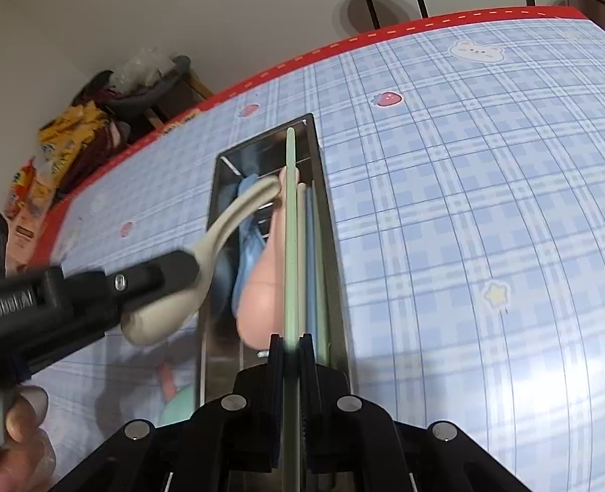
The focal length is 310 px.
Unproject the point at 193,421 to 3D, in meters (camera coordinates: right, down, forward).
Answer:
(-0.028, 0.045, 0.068)

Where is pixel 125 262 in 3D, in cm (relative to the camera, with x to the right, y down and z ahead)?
(-21.2, 1.8, 33.1)

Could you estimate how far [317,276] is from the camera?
0.641ft

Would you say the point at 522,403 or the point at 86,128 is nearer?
the point at 522,403

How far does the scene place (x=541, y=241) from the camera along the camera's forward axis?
15.5 cm

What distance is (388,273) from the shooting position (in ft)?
0.633

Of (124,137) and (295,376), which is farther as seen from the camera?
(124,137)

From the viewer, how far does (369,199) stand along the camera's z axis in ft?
0.743

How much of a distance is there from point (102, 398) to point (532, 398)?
0.366 m

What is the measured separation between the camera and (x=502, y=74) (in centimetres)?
22.8

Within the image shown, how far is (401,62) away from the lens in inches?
11.60

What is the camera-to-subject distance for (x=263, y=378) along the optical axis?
0.301ft

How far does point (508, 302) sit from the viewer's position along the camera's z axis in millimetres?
150

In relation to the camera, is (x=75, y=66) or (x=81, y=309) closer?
(x=81, y=309)

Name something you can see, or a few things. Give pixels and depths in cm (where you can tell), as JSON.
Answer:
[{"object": "pink spoon", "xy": [260, 290], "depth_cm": 19.5}, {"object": "pale green chopstick", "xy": [291, 240], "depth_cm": 15.1}, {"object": "red chopstick", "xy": [167, 376], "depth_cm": 22.6}, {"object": "tray", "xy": [323, 205]}, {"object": "cream spoon", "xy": [159, 318], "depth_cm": 13.2}, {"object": "mint spoon", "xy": [177, 406], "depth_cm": 18.7}]

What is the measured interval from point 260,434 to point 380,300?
0.132m

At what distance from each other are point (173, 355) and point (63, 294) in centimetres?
17.2
